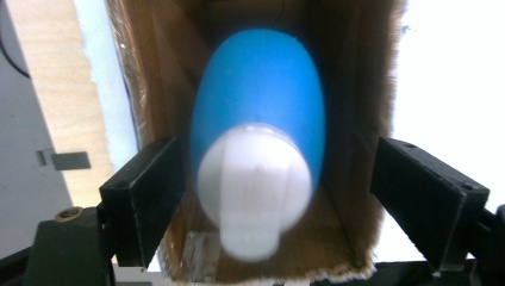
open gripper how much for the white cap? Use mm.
36 millimeters.

